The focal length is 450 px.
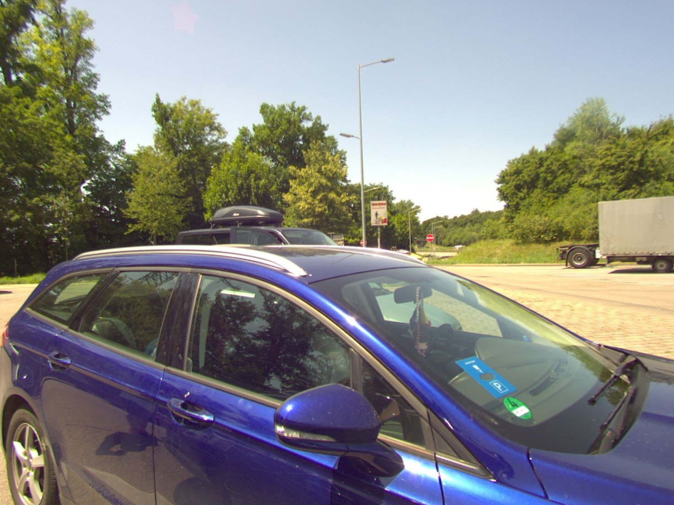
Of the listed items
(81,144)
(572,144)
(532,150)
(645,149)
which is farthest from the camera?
(532,150)

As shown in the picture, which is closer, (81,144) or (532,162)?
(81,144)

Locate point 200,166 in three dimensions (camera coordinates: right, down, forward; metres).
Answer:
(-15.01, -9.19, 48.59)

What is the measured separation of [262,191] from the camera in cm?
3447

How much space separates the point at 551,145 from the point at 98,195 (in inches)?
2137

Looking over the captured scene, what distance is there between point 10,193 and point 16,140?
392 centimetres

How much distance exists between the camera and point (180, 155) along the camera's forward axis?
146 feet

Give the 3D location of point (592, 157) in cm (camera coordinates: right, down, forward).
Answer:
(2450, -893, 4640)

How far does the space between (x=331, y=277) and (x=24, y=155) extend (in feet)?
98.5

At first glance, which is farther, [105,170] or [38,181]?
[105,170]

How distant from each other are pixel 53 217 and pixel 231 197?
12.0 m

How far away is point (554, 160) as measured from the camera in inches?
1921

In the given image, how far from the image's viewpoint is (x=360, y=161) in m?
27.3

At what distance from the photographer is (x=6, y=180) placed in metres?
26.0

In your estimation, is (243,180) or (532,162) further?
(532,162)

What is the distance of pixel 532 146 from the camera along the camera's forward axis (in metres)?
50.0

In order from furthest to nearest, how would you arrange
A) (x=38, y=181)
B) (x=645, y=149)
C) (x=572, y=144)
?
1. (x=572, y=144)
2. (x=645, y=149)
3. (x=38, y=181)

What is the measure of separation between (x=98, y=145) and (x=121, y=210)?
17.6 feet

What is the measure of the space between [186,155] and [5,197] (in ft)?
73.7

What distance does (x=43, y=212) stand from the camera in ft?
89.2

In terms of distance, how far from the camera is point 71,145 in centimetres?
2979

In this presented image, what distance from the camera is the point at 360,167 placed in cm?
2730

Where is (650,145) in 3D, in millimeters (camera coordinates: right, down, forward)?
(23069, -7710, 36029)
